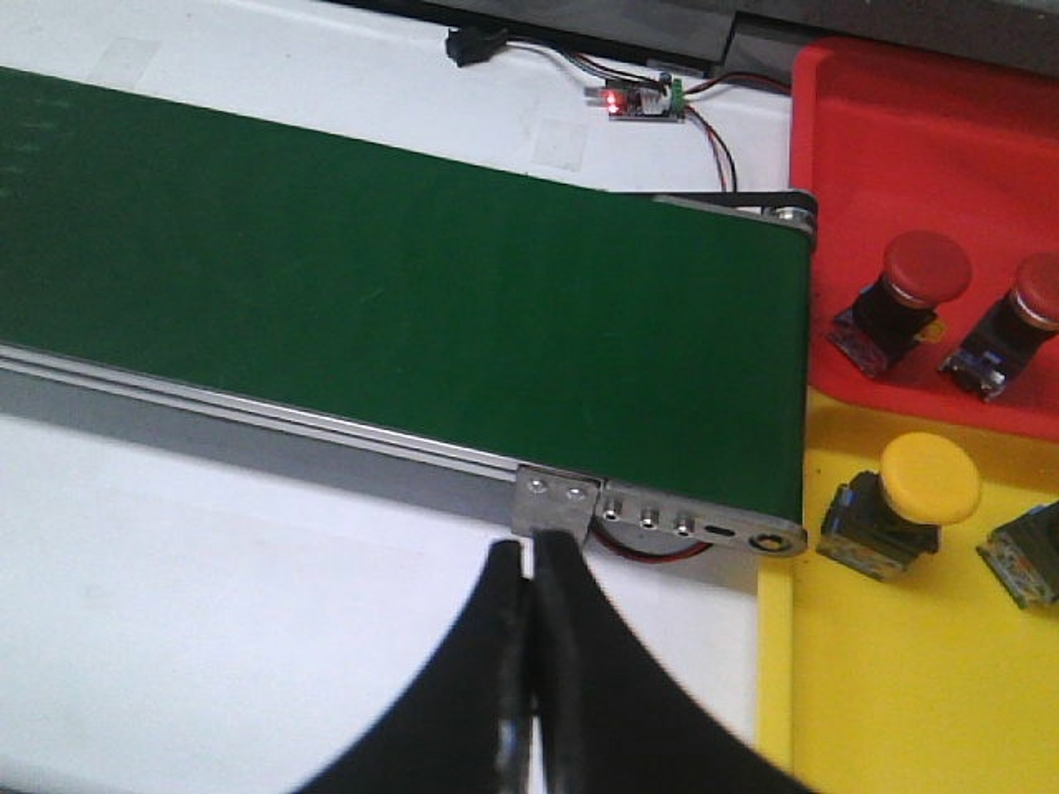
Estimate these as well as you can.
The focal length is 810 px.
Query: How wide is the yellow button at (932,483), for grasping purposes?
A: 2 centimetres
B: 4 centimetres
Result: B
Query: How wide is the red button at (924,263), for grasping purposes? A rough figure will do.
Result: 4 centimetres
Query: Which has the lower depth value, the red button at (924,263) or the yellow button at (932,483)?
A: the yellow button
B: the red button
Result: A
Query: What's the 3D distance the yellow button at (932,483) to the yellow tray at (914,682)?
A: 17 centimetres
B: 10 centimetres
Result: B
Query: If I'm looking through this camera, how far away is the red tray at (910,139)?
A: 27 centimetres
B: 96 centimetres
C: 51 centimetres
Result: C
